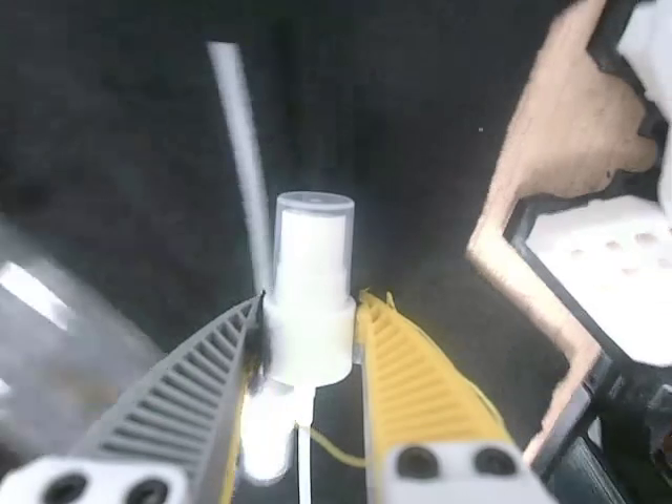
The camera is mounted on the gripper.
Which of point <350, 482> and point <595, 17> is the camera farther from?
Point <350, 482>, by depth.
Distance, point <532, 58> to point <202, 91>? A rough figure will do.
The distance is about 91 millimeters.
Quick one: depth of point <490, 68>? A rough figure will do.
131 millimeters from the camera.
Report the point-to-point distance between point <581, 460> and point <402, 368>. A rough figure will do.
They're about 121 millimeters apart.
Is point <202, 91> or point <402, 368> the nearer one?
Going with point <402, 368>.
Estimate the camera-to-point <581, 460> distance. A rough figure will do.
The depth is 179 millimeters.
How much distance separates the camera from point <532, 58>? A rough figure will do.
Point <532, 58> sits about 130 millimeters away.
